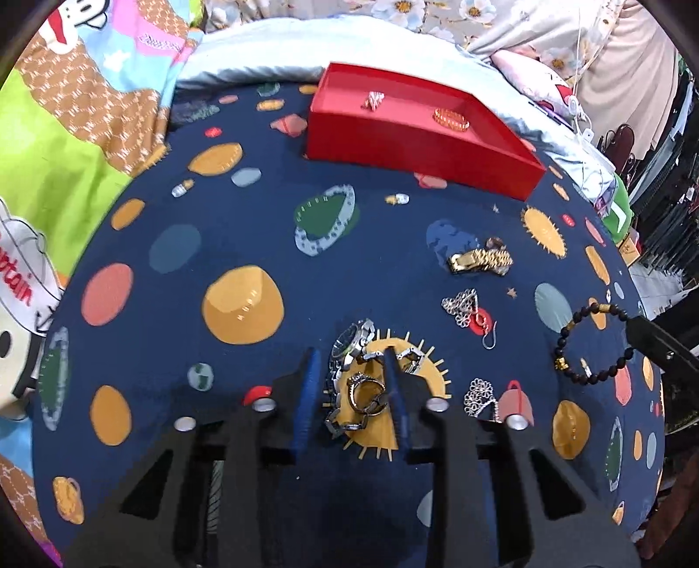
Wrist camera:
Relative to the point at x=296, y=427, how far back does the point at x=141, y=346 sit?
Answer:
About 4.7cm further away.
Relative to the point at x=427, y=395, how far back does the point at x=557, y=275 sit?
Answer:
About 11.2cm further away.
Relative to the point at x=150, y=337, how far back does the point at x=448, y=217 sit?
Answer:
About 8.6cm further away.
